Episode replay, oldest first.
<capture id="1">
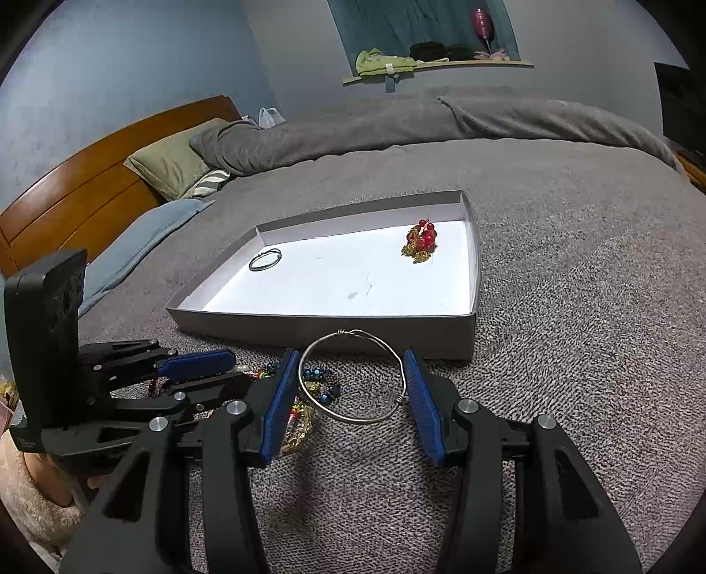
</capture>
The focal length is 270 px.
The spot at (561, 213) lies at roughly 9 inches from the camera.
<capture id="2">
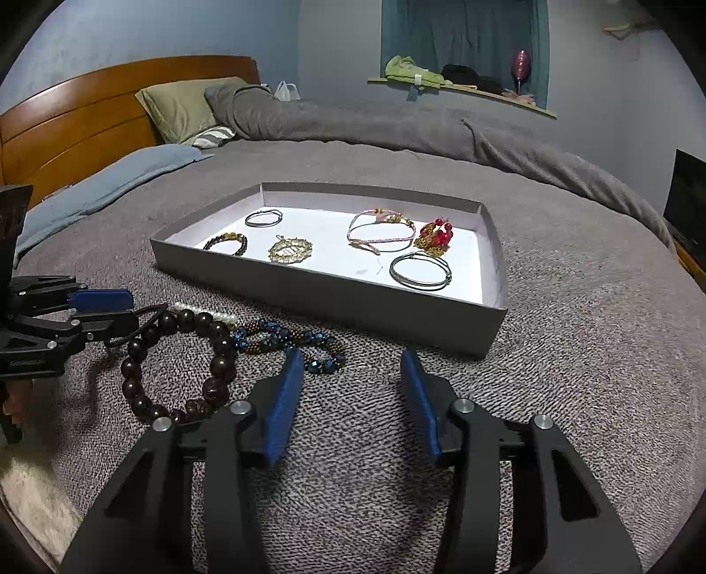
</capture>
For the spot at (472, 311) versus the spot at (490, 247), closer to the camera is the spot at (472, 311).
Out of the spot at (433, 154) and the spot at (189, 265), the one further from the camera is the spot at (433, 154).
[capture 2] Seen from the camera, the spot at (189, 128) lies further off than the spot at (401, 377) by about 29 inches.
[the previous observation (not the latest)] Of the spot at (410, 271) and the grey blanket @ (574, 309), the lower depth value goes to the grey blanket @ (574, 309).
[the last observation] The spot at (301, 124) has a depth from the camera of 32 inches.
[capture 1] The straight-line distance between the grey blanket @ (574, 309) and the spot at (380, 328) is 5 inches.
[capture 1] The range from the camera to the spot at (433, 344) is 6 inches.
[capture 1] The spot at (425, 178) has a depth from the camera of 17 inches.
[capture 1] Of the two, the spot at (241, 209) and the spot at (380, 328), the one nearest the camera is the spot at (380, 328).
